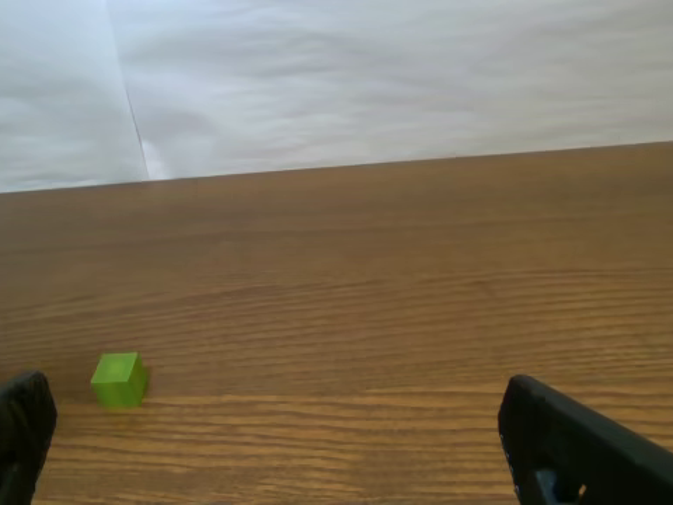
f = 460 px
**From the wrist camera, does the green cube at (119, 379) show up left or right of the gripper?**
left

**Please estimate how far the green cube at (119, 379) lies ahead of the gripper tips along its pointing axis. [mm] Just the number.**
134

